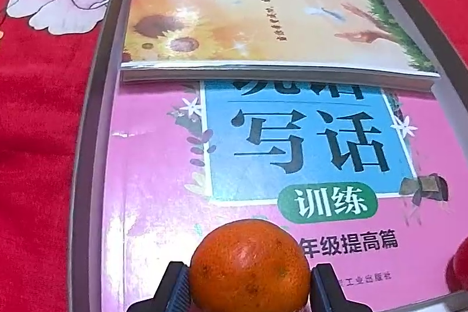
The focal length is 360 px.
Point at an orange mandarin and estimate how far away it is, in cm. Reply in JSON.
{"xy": [251, 276], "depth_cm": 10.3}
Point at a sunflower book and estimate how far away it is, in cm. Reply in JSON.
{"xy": [261, 14], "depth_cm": 21.8}
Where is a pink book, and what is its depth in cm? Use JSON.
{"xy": [157, 189], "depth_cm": 15.5}
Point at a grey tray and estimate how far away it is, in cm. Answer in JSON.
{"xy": [87, 154], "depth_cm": 13.2}
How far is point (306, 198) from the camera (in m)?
0.166
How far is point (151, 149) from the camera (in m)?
0.164
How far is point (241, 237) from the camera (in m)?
0.109
